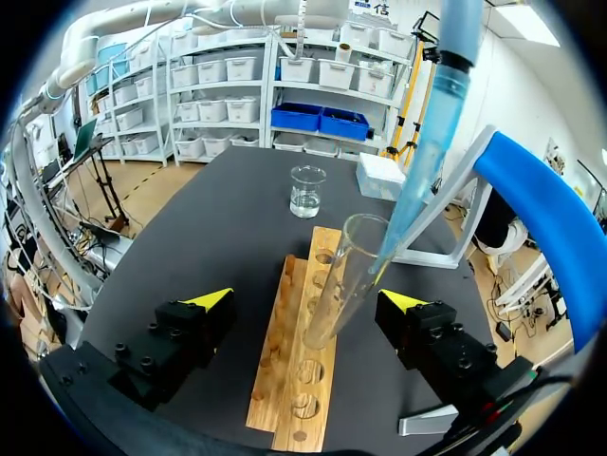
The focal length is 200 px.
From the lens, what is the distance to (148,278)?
0.234m

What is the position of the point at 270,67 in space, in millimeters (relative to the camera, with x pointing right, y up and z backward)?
(-307, 1291, -1297)

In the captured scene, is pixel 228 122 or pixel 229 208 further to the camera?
pixel 228 122

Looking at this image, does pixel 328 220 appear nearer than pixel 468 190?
Yes

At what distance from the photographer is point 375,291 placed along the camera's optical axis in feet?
0.907

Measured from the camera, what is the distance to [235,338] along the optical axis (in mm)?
203

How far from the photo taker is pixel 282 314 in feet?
0.729

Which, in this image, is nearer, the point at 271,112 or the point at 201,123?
the point at 271,112

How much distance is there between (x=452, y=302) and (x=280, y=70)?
1928mm

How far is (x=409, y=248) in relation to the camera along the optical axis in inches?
13.91

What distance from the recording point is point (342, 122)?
1480 millimetres

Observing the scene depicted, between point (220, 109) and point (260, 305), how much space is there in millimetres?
1973

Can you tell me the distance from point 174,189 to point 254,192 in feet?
5.759

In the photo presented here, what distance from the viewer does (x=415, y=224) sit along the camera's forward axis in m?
0.283

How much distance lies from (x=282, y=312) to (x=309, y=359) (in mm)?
102

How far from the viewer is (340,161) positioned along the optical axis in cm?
62.1

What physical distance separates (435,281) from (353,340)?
7.62 inches

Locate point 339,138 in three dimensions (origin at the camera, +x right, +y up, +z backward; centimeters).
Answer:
(27.1, 71.5, -159.5)

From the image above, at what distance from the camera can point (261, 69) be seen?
1.462 meters

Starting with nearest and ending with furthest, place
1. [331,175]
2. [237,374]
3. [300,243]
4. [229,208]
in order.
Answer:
[237,374] < [300,243] < [229,208] < [331,175]

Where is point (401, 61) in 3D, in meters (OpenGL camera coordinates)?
(0.759, 1.291, -1.083)

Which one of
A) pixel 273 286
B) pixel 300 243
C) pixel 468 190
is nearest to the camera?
pixel 273 286

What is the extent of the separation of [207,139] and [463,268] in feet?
7.426
